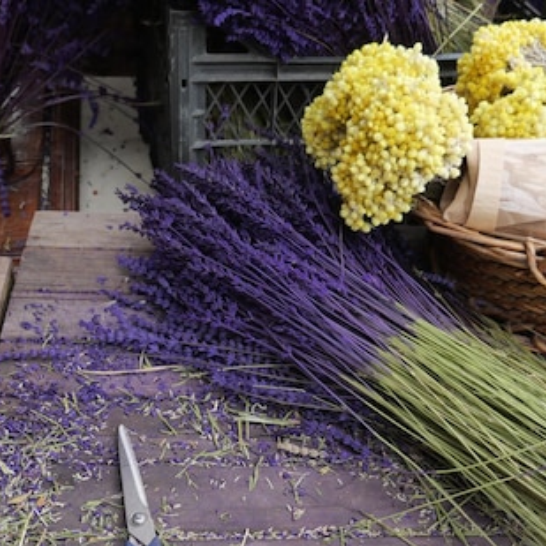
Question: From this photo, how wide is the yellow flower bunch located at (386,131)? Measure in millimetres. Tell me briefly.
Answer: Maybe 155 mm.

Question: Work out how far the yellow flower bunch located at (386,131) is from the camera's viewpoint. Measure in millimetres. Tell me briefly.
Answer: Approximately 893 mm.

